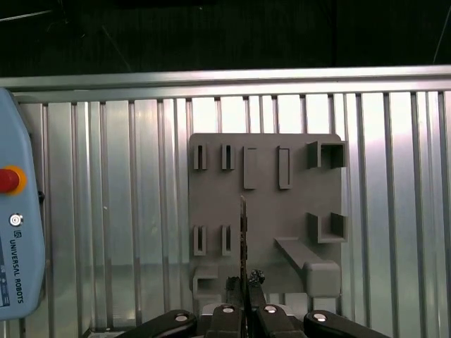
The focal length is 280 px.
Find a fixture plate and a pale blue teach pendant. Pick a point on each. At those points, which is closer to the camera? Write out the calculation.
Fixture plate: at (296, 205), depth ≈ 37.7 cm
Pale blue teach pendant: at (15, 232), depth ≈ 34.1 cm
Comparison: 34.1 < 37.7
Answer: pale blue teach pendant
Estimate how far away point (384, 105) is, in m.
0.390
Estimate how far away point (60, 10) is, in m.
1.158
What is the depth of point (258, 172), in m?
0.376
